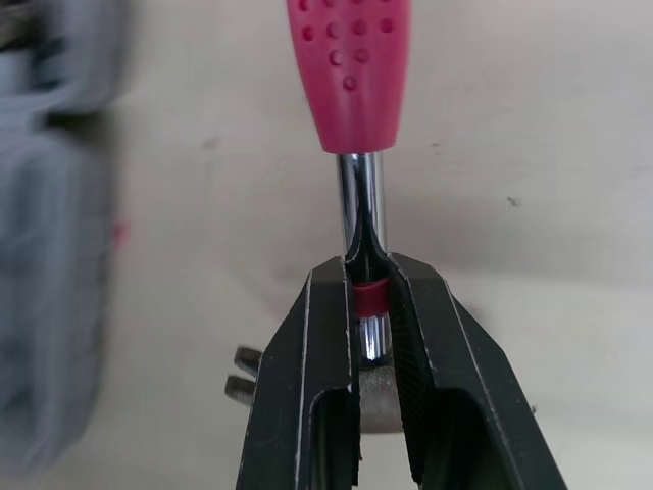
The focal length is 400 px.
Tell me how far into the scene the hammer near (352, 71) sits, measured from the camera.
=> About 0.077 m
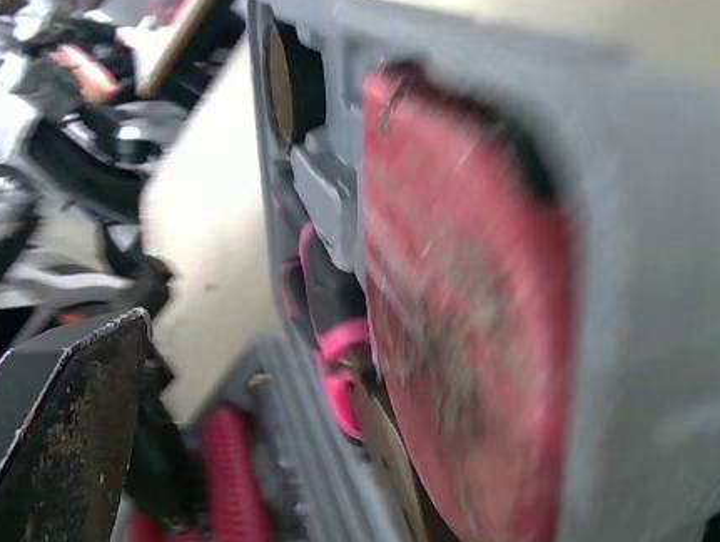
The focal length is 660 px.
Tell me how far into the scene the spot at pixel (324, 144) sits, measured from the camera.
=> About 0.168 m
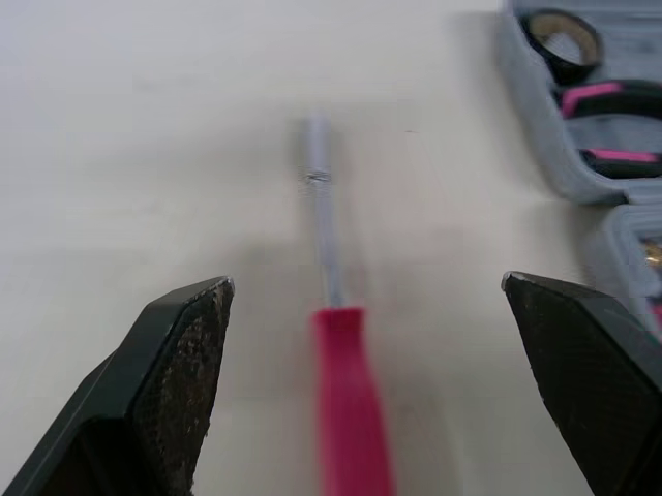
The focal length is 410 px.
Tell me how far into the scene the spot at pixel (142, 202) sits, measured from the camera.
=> About 0.148 m
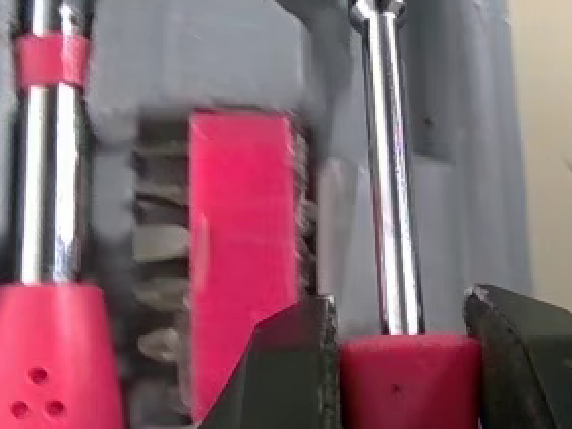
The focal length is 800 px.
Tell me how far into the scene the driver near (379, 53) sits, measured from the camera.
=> About 0.124 m
